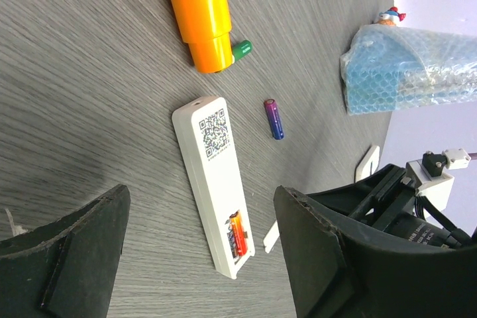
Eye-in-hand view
Along the approach direction, how far must the gripper still advance to reach the orange cylinder located at (201, 14)?
[1] 0.64 m [2] 0.16 m [3] 0.32 m [4] 0.08 m

4

